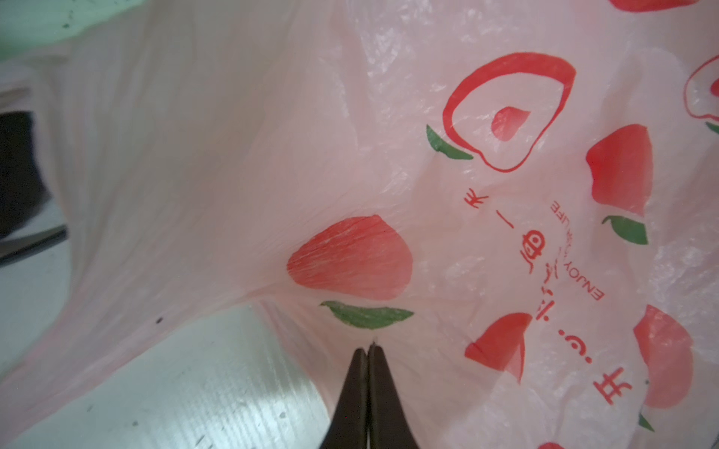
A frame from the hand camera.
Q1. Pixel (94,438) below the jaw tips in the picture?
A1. Yes.

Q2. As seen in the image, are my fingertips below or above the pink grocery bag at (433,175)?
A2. In the image, the fingertips are below the pink grocery bag at (433,175).

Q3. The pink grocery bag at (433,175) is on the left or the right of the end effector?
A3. That's right.

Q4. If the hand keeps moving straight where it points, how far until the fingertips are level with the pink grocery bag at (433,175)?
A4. Roughly 62 mm ahead of the tips.

